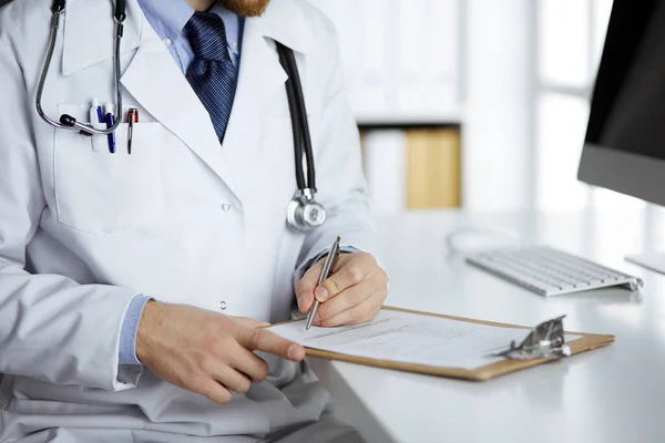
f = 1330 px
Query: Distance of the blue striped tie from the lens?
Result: 1.61 m
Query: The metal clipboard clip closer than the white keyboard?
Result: yes
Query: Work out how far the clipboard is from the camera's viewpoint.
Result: 1.25 m
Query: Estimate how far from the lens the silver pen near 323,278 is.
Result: 1.46 m
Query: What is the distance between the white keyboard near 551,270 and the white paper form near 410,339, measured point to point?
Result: 0.37 m
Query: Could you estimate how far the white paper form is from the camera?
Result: 1.36 m
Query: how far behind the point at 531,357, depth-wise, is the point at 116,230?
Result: 0.22 m
